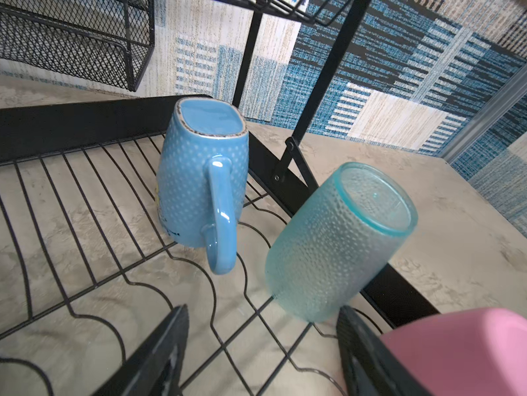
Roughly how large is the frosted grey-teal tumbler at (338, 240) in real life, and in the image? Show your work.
Physical span ~ 13.4 cm
Edge pixels: (281, 305), (392, 180)
Apparent span = sqrt((392 - 281)**2 + (305 - 180)**2) = 167 px
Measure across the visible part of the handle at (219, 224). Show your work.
Physical span ~ 8.2 cm
Edge pixels: (219, 155), (219, 274)
Apparent span = 274 - 155 = 119 px
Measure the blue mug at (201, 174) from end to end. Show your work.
Physical span ~ 12.0 cm
Edge pixels: (192, 246), (212, 98)
Apparent span = sqrt((212 - 192)**2 + (246 - 98)**2) = 149 px
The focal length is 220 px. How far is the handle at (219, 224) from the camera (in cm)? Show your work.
Depth = focal length * physical span / apparent span = 220 * 8.2 / 119 = 15.2 cm
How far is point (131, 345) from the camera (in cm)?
15.1
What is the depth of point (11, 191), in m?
0.19
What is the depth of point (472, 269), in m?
0.35
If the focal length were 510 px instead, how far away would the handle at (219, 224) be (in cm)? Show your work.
Depth = focal length * physical span / apparent span = 510 * 8.2 / 119 = 35.1 cm
